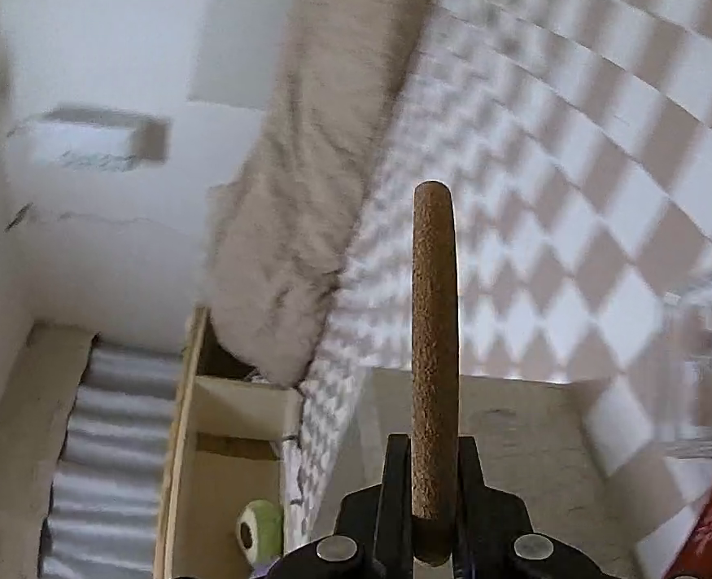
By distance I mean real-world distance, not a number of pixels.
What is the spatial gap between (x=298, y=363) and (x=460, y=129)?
764mm

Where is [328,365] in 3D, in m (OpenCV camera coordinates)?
(-0.055, 0.145, 0.962)

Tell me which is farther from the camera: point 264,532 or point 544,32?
point 264,532

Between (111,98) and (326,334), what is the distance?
0.781 meters

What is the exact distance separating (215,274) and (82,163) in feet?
1.438

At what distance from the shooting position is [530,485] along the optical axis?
205 mm

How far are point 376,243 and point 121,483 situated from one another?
104.2cm

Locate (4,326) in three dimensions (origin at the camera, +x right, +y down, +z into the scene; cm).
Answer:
(-111.0, 9.3, 128.4)

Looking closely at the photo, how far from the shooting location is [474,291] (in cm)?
39.9

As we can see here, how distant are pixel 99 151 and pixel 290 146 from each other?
1.618 ft

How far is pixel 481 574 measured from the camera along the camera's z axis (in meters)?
0.066

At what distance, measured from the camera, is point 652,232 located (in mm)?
206

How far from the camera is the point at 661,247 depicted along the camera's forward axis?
7.78 inches

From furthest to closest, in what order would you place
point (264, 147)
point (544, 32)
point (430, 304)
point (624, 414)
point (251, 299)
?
point (251, 299), point (264, 147), point (544, 32), point (624, 414), point (430, 304)

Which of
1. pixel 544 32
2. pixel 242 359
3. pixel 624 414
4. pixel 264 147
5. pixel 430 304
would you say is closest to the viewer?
pixel 430 304

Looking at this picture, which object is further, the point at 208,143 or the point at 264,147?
the point at 208,143

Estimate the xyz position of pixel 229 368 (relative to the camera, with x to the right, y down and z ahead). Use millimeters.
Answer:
(-344, 208, 1316)

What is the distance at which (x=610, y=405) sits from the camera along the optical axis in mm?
217

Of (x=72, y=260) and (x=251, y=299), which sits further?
(x=72, y=260)

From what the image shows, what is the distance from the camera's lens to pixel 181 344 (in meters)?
1.605

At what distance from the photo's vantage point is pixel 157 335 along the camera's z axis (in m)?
1.580

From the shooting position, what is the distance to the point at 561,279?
0.917 ft

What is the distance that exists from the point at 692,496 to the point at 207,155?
48.12 inches
